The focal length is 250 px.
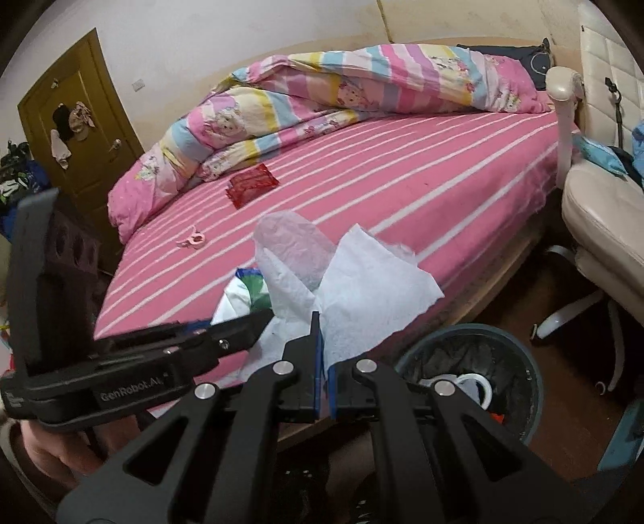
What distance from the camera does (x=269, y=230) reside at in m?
0.130

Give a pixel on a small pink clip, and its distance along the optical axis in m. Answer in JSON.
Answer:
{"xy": [193, 240], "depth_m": 0.449}

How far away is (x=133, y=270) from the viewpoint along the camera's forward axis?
0.462 metres

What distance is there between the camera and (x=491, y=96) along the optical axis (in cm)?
55.2

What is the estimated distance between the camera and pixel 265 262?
0.126 metres

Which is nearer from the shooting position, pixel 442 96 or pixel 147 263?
pixel 147 263

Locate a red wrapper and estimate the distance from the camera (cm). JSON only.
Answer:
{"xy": [252, 186], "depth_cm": 49.8}

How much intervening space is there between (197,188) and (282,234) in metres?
0.778

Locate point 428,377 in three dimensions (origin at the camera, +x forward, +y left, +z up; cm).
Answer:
(42.8, -21.1, -23.7)

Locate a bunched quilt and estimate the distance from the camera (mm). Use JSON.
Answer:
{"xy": [322, 93], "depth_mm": 678}

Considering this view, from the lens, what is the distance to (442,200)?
341 mm

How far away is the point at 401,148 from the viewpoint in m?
0.498

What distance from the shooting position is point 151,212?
689 mm

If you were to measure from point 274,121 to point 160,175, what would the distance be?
1.376 feet

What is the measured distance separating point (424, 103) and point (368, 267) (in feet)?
2.602

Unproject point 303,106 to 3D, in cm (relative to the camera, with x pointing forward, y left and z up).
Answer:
(70.8, 6.4, 50.3)

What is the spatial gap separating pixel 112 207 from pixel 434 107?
1204 mm

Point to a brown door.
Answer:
(99, 119)

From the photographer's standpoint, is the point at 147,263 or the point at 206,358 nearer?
the point at 206,358

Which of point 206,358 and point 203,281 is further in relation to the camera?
point 203,281

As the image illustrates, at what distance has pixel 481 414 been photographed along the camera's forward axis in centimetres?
5.0

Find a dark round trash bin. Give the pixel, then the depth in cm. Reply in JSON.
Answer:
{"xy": [519, 355], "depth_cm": 29.6}

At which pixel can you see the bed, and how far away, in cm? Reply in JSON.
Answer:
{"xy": [402, 193], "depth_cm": 35.7}
